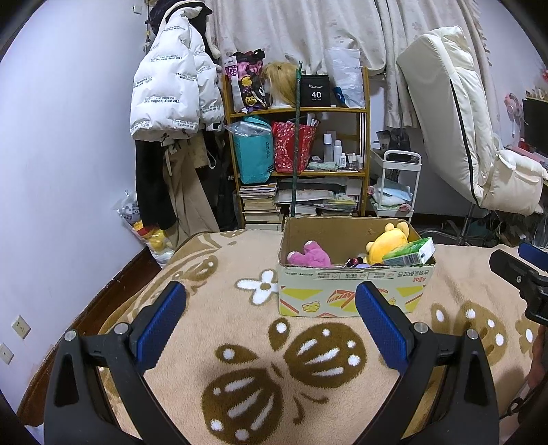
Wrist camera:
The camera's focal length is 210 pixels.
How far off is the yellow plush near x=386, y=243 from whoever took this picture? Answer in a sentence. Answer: Measured from the camera, the yellow plush near x=386, y=243 is 0.335 m away.
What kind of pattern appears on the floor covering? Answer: Brown and white floral shapes.
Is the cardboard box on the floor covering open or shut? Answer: It is open.
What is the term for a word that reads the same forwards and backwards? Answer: Such a word is called a palindrome.
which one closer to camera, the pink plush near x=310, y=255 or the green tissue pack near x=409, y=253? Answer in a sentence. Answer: Between the pink plush near x=310, y=255 and the green tissue pack near x=409, y=253, the one closer to the camera is the green tissue pack.
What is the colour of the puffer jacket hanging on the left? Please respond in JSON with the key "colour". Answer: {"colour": "white"}
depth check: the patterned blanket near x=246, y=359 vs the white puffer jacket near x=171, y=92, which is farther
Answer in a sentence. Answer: Comparing the patterned blanket near x=246, y=359 with the white puffer jacket near x=171, y=92, the object at greater depth is the white puffer jacket.
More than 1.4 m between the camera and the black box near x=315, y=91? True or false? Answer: False
